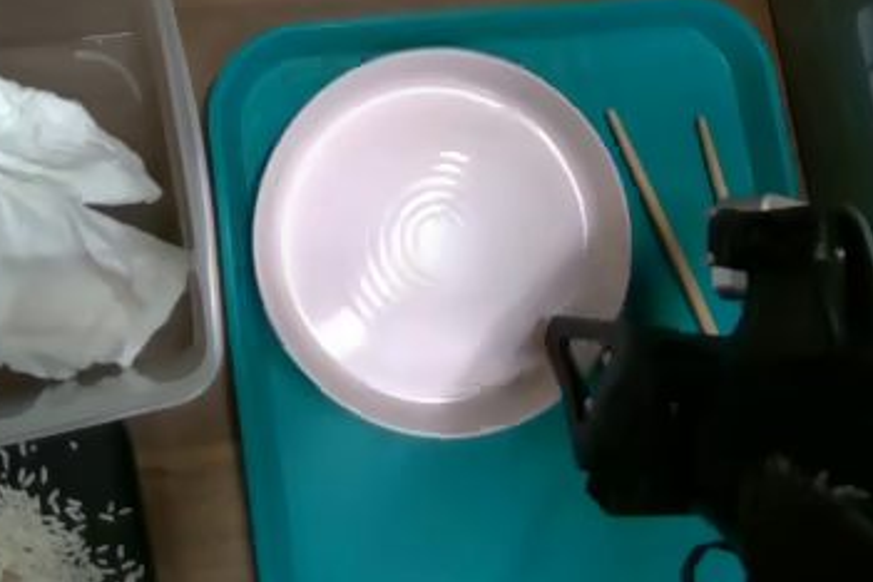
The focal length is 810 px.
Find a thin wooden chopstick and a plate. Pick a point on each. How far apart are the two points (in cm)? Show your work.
Thin wooden chopstick: pixel (635, 162), depth ~ 43.2 cm
Plate: pixel (441, 205), depth ~ 40.7 cm
Difference across the image ~ 10.9 cm
Depth difference = 43.2 - 40.7 = 2.5 cm
Straight-line distance = sqrt(difference across the image**2 + depth difference**2) = sqrt(10.9**2 + 2.5**2) = 11.2 cm
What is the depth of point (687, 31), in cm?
45.0
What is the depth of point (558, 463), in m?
0.403
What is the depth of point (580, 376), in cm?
37.2
